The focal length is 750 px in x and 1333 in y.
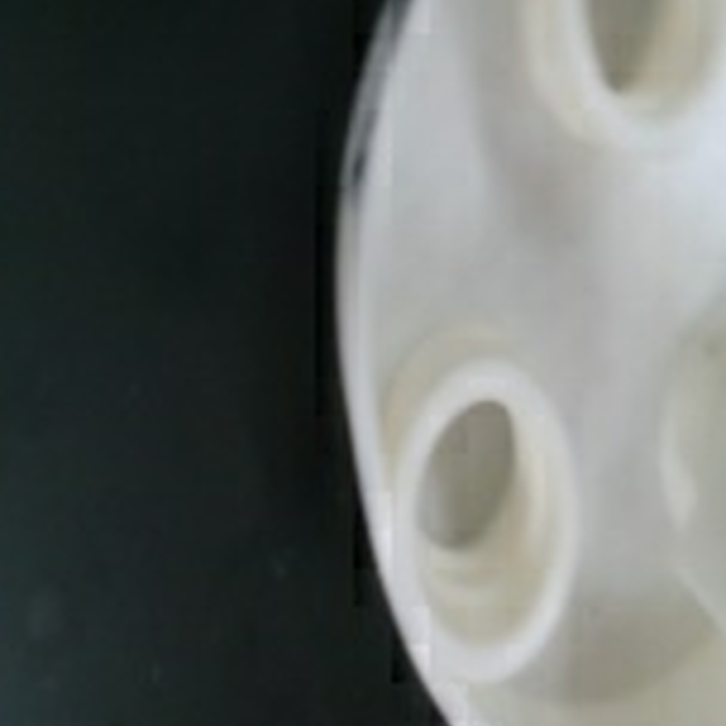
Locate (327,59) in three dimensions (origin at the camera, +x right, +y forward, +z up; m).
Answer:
(-0.007, 0.144, 0.032)

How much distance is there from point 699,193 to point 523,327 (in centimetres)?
3.8

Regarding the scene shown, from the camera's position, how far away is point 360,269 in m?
0.120

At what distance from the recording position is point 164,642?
157 millimetres

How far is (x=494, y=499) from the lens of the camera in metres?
0.148

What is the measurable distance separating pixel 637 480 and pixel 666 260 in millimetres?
25

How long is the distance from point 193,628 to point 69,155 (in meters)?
0.057

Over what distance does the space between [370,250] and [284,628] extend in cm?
5.9

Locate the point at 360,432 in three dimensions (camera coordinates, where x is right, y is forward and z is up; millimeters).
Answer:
(0, 121, -6)

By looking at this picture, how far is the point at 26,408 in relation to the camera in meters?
0.147

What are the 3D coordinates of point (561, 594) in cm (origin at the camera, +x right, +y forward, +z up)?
(3.4, 12.7, -2.2)

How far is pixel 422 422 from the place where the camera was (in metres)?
0.121

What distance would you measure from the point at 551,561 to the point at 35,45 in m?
0.104

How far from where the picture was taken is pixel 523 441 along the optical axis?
0.454ft

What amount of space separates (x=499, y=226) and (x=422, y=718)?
6.4cm

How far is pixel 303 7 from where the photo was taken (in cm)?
14.2

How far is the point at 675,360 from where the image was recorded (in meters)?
0.148

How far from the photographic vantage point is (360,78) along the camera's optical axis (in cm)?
14.5
